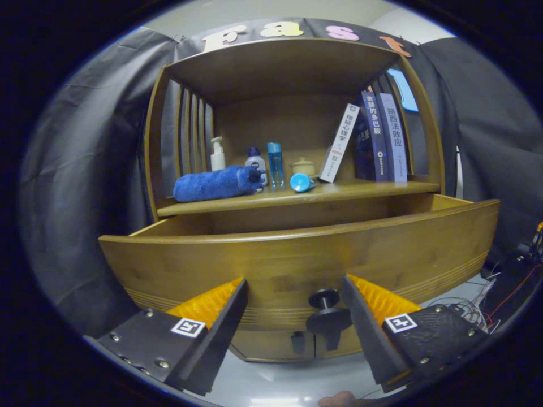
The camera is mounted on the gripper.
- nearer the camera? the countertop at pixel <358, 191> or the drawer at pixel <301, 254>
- The drawer.
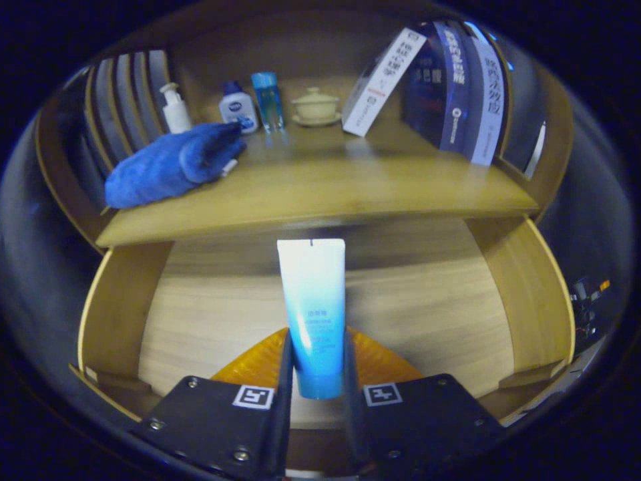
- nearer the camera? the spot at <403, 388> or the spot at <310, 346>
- The spot at <403, 388>.
